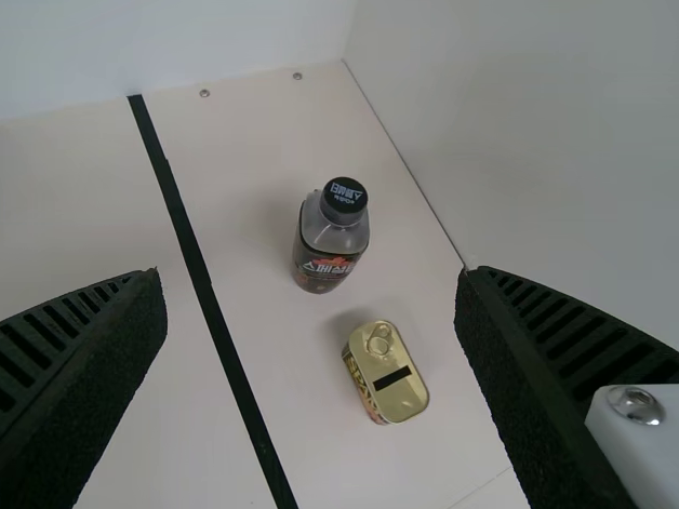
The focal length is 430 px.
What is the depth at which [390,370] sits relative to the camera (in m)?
0.426

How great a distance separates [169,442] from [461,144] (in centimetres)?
44.2

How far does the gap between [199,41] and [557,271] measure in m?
0.507

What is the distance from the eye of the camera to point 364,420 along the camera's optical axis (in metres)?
0.443

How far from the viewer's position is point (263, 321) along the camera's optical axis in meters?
0.468

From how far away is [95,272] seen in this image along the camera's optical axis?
1.494 feet

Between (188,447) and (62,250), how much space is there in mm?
252

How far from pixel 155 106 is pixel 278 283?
299 mm

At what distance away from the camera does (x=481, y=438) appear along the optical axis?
45.9cm

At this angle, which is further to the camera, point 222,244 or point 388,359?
point 222,244

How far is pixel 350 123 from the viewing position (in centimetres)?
61.5

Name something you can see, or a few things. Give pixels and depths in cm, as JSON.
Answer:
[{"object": "upright bottle", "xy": [330, 248], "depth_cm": 38.7}]

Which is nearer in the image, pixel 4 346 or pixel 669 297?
pixel 4 346

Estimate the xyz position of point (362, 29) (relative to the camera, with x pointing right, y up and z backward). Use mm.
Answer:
(33, 316, -592)

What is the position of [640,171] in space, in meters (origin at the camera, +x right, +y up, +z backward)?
(0.232, 0.064, -0.323)

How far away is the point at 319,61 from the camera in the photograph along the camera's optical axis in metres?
0.655

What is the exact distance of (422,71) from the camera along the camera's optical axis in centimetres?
51.3

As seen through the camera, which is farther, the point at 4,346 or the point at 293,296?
the point at 293,296
